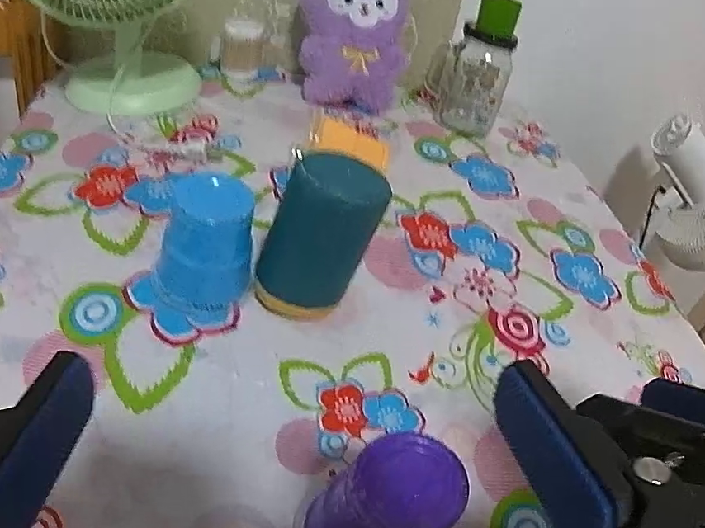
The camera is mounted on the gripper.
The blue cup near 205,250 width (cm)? About 5.8 centimeters
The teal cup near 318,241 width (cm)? About 6.0 centimeters
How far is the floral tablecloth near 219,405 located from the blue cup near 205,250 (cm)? About 9.7 centimeters
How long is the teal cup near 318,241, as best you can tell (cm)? About 11.8 centimeters
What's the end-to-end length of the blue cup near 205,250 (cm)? About 9.7 centimeters
